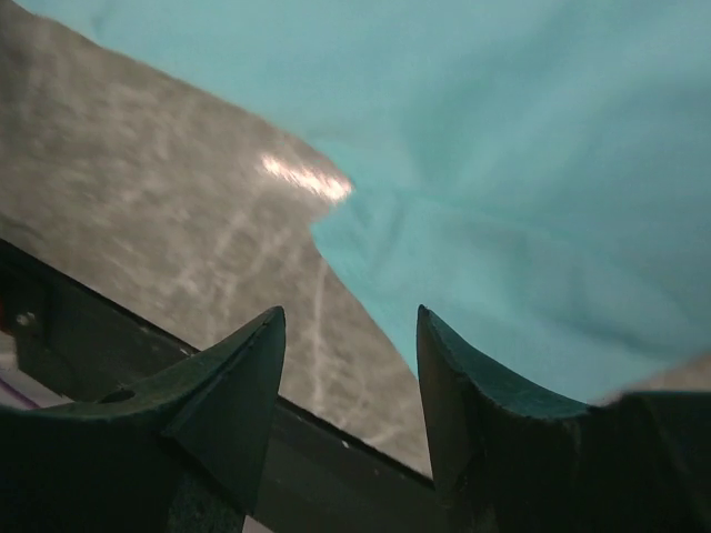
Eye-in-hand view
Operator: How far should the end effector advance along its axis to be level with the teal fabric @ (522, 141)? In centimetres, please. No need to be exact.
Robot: 9 cm.
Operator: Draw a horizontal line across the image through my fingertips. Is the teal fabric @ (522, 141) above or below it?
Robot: Above.
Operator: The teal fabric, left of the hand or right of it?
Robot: Right.
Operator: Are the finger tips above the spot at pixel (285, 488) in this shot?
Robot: Yes.
